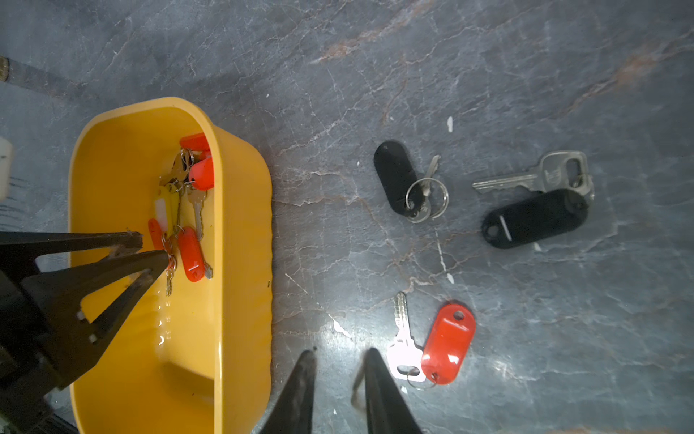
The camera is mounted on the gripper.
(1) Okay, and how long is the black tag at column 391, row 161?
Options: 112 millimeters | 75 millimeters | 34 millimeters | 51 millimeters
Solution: 51 millimeters
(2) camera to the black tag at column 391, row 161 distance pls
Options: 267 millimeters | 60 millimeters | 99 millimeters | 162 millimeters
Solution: 162 millimeters
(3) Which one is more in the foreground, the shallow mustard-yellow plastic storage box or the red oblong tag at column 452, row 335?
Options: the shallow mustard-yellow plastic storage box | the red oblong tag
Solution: the red oblong tag
